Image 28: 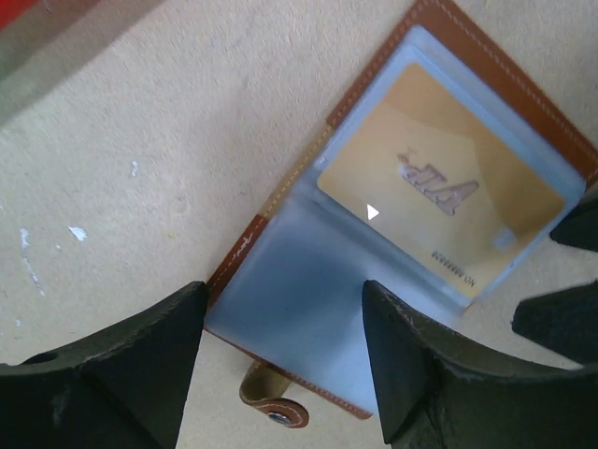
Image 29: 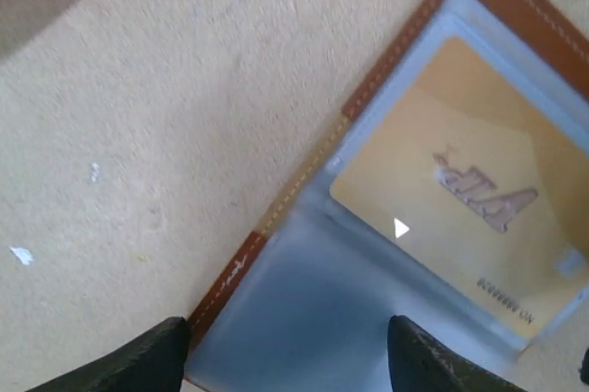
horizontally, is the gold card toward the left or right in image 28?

right

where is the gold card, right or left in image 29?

right

